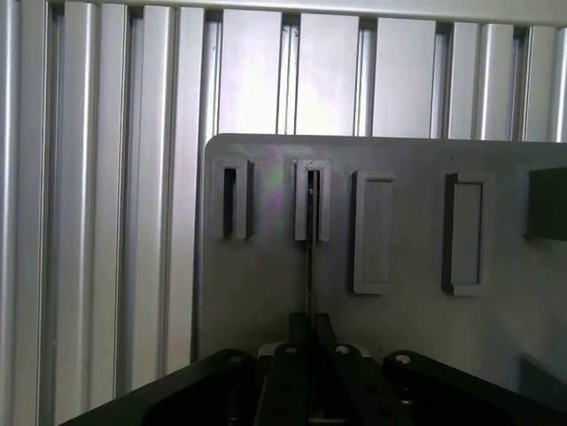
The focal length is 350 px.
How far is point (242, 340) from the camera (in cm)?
17.4
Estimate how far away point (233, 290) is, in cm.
17.3
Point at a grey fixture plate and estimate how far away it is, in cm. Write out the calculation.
Location: (404, 305)
Opposite edges: (380, 355), (387, 138)
Apparent span = √((387 - 380)² + (355 - 138)²) = 217 px
True span ≈ 10.8 cm
Distance from the camera = focal length × true span / apparent span = 350 × 10.8 / 217 = 17.4 cm
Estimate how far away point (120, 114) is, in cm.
17.8
